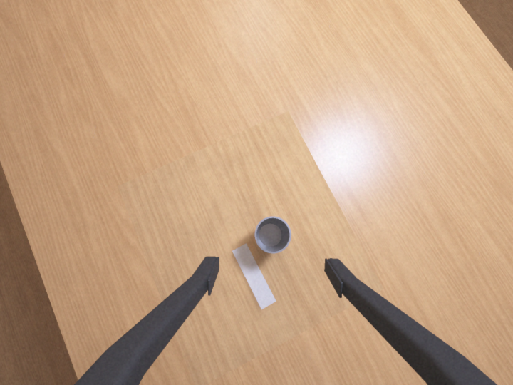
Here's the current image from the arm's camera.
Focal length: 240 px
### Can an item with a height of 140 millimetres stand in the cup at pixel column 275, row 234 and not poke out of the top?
No

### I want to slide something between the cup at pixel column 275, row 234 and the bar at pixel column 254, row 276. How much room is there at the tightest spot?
24 millimetres

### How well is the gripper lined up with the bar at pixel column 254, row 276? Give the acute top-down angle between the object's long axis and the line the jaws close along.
61°

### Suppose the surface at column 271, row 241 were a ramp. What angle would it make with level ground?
0°

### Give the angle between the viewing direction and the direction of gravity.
10°

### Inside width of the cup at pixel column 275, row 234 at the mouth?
55 millimetres

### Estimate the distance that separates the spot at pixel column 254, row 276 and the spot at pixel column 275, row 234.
88 millimetres

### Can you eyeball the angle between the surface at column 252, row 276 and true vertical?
90°

